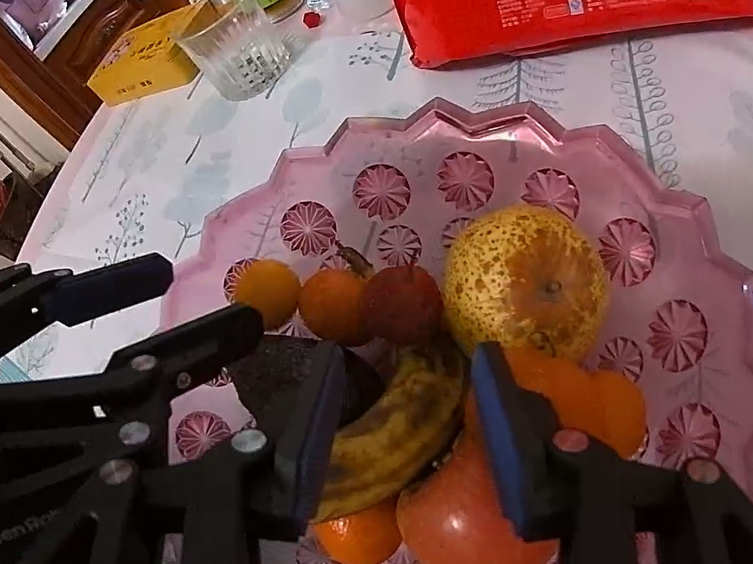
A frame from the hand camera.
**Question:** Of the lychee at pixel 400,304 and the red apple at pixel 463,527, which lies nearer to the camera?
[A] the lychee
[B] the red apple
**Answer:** [B]

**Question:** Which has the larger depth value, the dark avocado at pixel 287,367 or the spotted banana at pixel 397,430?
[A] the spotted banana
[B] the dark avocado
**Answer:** [B]

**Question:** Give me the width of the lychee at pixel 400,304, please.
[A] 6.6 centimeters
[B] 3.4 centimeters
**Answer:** [B]

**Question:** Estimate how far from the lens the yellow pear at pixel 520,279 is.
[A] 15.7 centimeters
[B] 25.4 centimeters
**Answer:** [A]

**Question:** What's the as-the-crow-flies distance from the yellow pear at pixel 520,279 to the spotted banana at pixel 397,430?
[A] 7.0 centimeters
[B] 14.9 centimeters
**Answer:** [A]

